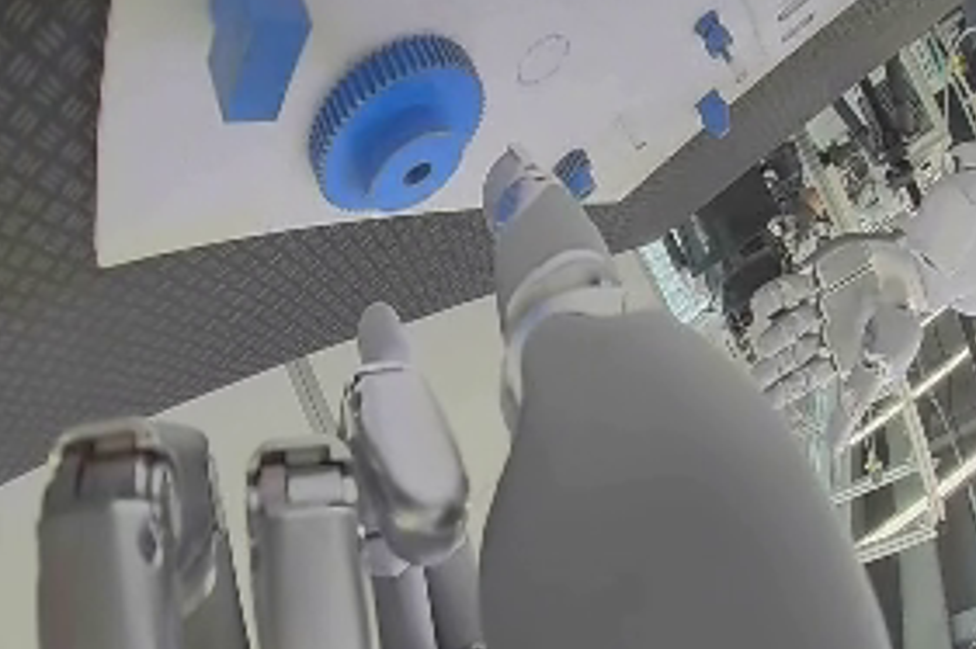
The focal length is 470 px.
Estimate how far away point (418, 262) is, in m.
0.275
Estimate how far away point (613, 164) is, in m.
0.304
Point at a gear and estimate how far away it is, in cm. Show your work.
Position in the image: (397, 123)
Edge pixels: (326, 197), (466, 57)
Apparent size = sqrt((466 - 326)^2 + (197 - 57)^2) = 198 px
Real size: about 5.4 cm
Depth = focal length * real size / apparent size = 470 * 5.4 / 198 = 12.8 cm
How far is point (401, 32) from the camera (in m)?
0.111
